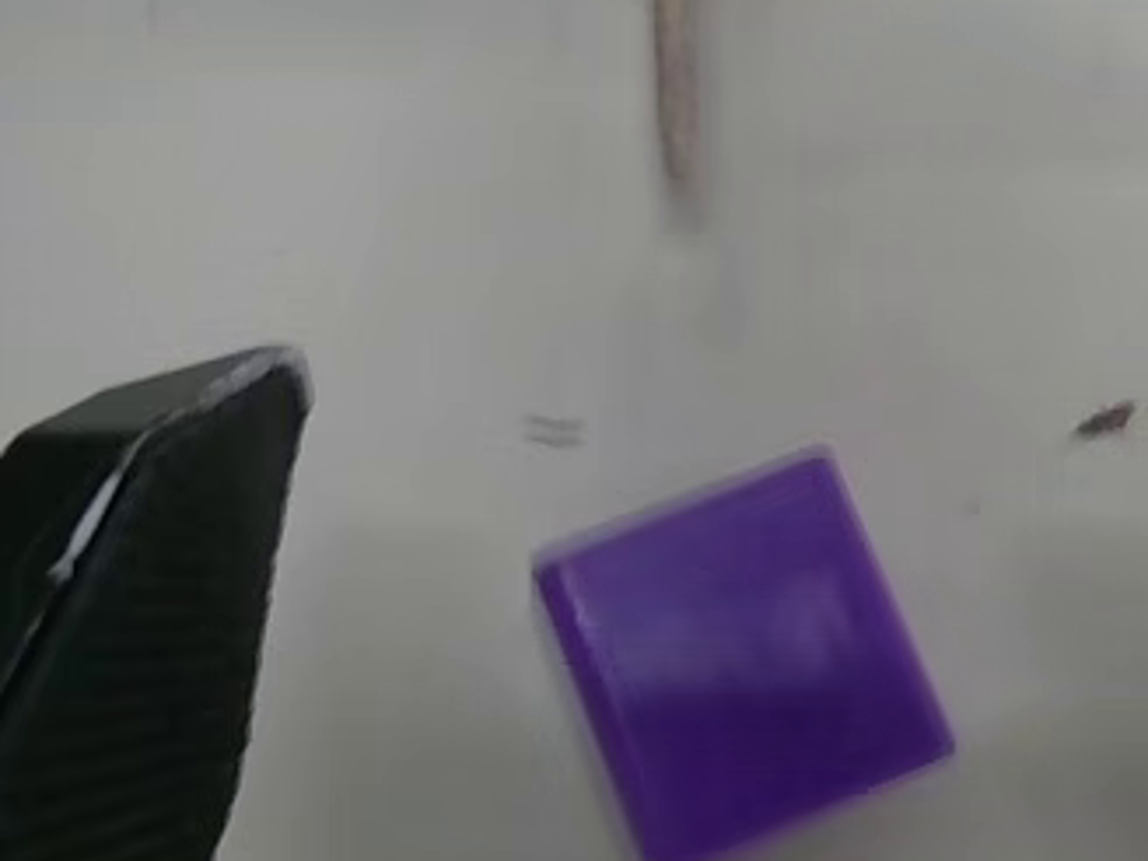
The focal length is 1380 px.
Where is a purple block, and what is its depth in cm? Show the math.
Position in the image: (733, 638)
Edges: (683, 502), (804, 818)
Span in the image = √((804 − 683)² + (818 − 502)²) = 338 px
Actual span ≈ 2.6 cm
Distance from the camera = focal length × actual span ÷ span in the image = 1380 × 2.6 ÷ 338 = 10.6 cm
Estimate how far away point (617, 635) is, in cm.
10.6
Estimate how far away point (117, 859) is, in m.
0.07
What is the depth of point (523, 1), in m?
0.15
